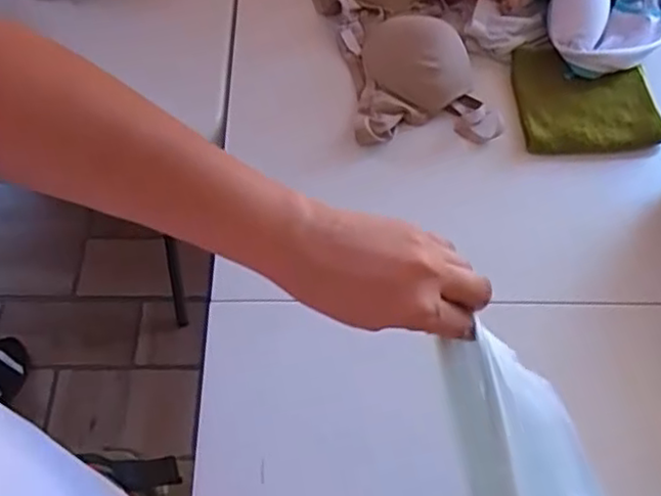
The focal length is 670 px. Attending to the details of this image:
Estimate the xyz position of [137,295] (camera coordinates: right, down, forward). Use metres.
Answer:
(-0.413, 0.100, 1.416)

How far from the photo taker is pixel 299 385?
0.621 m

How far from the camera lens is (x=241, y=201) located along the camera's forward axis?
0.368 metres

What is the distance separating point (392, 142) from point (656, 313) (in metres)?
0.305

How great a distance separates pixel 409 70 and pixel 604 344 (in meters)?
0.343

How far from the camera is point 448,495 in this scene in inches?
22.65

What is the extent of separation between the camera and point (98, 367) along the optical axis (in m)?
1.348

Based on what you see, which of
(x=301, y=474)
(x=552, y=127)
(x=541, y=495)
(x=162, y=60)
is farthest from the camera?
(x=162, y=60)

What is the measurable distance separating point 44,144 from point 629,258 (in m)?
0.617

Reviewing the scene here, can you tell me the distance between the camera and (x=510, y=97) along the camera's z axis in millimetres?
785

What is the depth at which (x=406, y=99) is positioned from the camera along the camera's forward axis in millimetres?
749

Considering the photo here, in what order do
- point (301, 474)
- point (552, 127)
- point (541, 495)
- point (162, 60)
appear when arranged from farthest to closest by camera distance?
1. point (162, 60)
2. point (552, 127)
3. point (301, 474)
4. point (541, 495)

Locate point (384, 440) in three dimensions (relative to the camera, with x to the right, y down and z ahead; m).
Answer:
(0.046, 0.166, 0.595)

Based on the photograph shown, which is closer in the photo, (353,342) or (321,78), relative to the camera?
(353,342)

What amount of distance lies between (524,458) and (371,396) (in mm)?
179

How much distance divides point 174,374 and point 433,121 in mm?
836

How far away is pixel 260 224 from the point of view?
1.231ft

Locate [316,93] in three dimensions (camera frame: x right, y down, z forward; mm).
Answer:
(-16, -172, 734)

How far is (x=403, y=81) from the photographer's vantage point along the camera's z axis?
2.436 ft

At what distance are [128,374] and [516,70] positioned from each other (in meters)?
0.960

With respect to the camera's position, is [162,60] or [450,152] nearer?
[450,152]

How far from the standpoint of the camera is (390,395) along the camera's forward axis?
1.973ft

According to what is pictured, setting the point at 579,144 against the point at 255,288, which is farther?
the point at 579,144
